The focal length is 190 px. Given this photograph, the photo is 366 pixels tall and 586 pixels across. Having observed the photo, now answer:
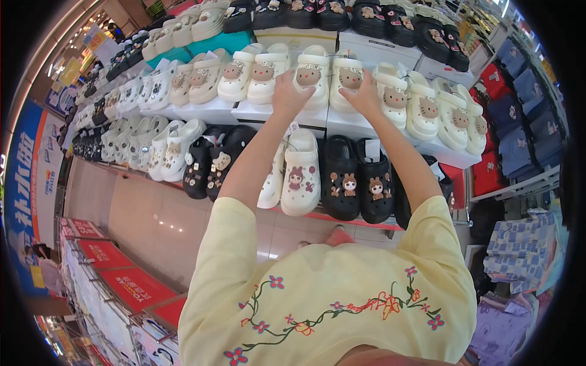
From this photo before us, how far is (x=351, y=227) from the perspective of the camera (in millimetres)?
1293

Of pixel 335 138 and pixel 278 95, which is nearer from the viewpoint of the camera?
pixel 278 95

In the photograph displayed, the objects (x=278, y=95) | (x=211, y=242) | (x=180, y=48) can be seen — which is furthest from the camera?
(x=180, y=48)

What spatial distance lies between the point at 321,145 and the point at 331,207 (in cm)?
22.3

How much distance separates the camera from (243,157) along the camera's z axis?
309 millimetres

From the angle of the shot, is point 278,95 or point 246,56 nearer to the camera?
point 278,95

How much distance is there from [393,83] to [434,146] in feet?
0.74

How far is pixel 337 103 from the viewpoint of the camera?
0.47 m

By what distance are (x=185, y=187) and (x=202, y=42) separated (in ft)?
1.88

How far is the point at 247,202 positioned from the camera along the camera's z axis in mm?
313

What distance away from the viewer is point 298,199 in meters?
0.48

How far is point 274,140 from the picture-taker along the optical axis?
348 millimetres

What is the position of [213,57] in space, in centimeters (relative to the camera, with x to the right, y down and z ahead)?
(-25.5, -43.5, 51.5)

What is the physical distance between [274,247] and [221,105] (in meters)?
1.07

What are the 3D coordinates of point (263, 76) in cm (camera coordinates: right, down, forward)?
(-6.4, -28.6, 45.2)

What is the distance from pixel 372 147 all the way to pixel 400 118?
0.415 ft

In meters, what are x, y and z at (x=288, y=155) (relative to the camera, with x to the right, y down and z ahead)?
(0.004, -0.069, 0.485)

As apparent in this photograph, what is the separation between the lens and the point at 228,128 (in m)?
0.60

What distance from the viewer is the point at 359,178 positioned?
45.6 centimetres

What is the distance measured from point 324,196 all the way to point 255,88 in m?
0.36

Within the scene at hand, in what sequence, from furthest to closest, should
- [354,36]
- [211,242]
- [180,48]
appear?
[180,48], [354,36], [211,242]

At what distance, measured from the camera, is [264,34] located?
1.710ft
